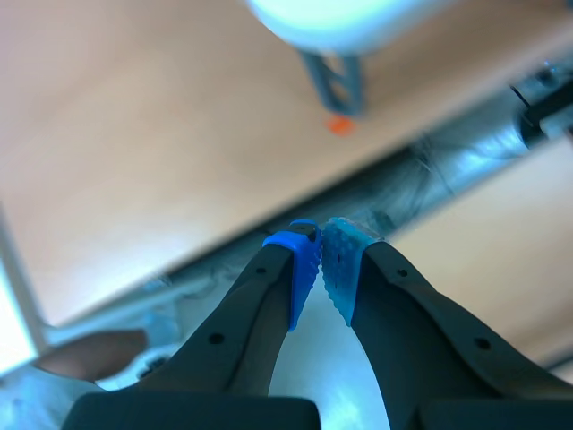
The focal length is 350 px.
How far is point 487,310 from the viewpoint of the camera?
1.162 feet

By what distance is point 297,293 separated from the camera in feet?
0.36

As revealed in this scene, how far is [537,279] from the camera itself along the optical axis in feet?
1.13

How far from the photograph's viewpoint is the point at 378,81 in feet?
1.28

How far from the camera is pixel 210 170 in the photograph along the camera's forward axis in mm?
434

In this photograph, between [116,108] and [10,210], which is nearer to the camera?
[116,108]

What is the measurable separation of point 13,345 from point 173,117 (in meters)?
0.39

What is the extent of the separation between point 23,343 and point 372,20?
1.908ft

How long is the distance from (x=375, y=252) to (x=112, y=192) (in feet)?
1.44

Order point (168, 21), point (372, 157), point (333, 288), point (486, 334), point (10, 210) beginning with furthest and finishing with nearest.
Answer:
1. point (10, 210)
2. point (168, 21)
3. point (372, 157)
4. point (333, 288)
5. point (486, 334)

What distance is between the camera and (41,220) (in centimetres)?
48.3

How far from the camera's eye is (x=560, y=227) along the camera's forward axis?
0.34 meters

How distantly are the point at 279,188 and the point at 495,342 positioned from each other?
1.190 feet

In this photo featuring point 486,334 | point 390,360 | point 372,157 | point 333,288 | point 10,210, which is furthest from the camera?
point 10,210

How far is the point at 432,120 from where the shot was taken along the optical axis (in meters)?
0.38

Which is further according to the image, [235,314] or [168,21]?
[168,21]

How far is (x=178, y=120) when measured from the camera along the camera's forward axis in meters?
0.44

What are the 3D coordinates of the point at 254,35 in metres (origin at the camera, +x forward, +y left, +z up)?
(0.422, 0.042, 0.225)

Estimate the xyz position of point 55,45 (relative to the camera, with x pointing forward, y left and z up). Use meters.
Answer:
(0.472, 0.318, 0.240)

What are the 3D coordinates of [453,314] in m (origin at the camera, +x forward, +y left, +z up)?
(0.073, -0.034, -0.019)

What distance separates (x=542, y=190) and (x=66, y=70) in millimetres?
588

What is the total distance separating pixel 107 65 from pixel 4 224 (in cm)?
27.4

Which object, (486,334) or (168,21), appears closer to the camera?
(486,334)
